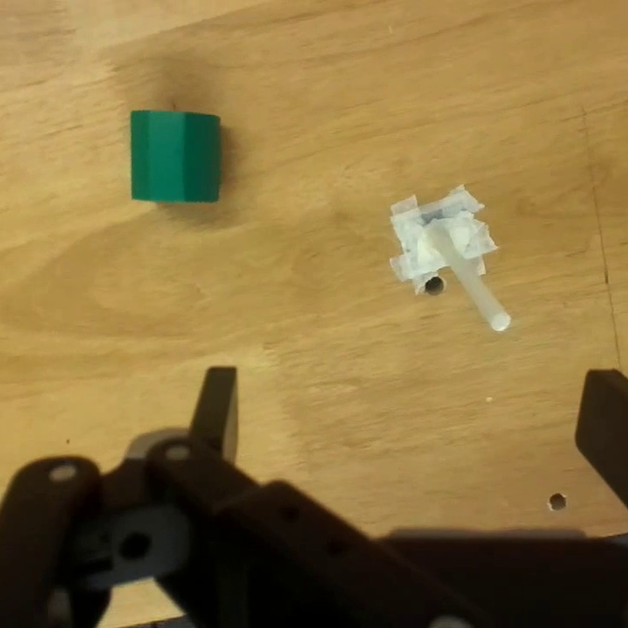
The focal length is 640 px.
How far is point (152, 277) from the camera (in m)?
0.318
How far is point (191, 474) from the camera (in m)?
0.109
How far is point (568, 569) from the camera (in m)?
0.089
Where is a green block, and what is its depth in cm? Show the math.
Position in the image: (174, 136)
Endpoints: (175, 112), (175, 201)
Size in the image = 201 - 112 = 89 px
Real size ≈ 3.7 cm
Depth = focal length × real size / size in the image = 640 × 3.7 / 89 = 26.6 cm
